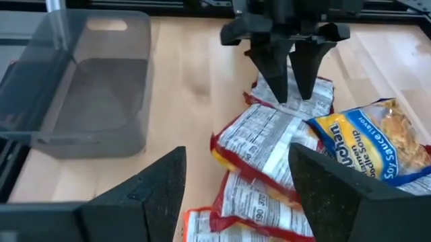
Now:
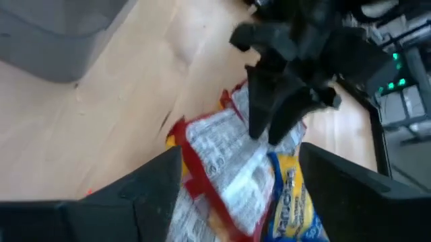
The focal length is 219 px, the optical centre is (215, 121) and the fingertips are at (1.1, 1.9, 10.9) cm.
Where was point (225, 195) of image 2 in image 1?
[266, 170]
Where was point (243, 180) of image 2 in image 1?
[279, 153]
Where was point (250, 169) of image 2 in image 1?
[285, 141]
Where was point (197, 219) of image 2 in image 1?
[260, 195]
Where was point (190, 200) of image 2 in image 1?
[249, 184]
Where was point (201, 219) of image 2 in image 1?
[262, 194]
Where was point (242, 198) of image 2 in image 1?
[281, 167]
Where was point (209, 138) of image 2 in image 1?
[239, 136]
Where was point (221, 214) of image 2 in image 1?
[272, 185]
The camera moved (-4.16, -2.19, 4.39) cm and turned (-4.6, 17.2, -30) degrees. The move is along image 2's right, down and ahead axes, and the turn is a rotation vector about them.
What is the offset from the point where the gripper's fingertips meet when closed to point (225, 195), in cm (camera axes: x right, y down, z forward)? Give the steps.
In image 1: (266, 170)
Lens distortion: small
Corrected for the turn = (266, 170) rotated by (4.6, -17.2, 30) degrees = (176, 154)
Disparity in x = 176 - 225 = -49 px
Pixels from centre = 176 - 215 = -39 px
Depth = (focal length * move right - pixels from centre * move ahead) / disparity = (219 * (-4.16) - (-39) * 4.39) / (-49) = (-911.04 - (-171.21)) / (-49) = -739.83 / (-49) = 15.1 cm
Right of the camera = (x - centre x) * depth / focal length = (225 - 215) * 15.1 / 219 = 0.7 cm
Down from the camera = (y - centre y) * depth / focal length = (195 - 121) * 15.1 / 219 = 5.1 cm
Offset = (right, down, depth) - fingertips = (0.7, 5.1, 15.1) - (1.1, 1.9, 10.9) = (-0.4, 3.2, 4.2) cm
Between the fingers? no
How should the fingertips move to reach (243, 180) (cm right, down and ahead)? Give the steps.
In image 1: (279, 153)
Lens distortion: small
Corrected for the turn = (279, 153) rotated by (4.6, -17.2, 30) degrees = (195, 145)
Disparity in x = 195 - 243 = -48 px
Pixels from centre = 195 - 215 = -20 px
Depth = (focal length * move right - pixels from centre * move ahead) / disparity = (219 * (-4.16) - (-20) * 4.39) / (-48) = (-911.04 - (-87.8)) / (-48) = -823.24 / (-48) = 17.2 cm
Right of the camera = (x - centre x) * depth / focal length = (243 - 215) * 17.2 / 219 = 2.2 cm
Down from the camera = (y - centre y) * depth / focal length = (180 - 121) * 17.2 / 219 = 4.6 cm
Offset = (right, down, depth) - fingertips = (2.2, 4.6, 17.2) - (1.1, 1.9, 10.9) = (1.1, 2.7, 6.3) cm
Between the fingers? no
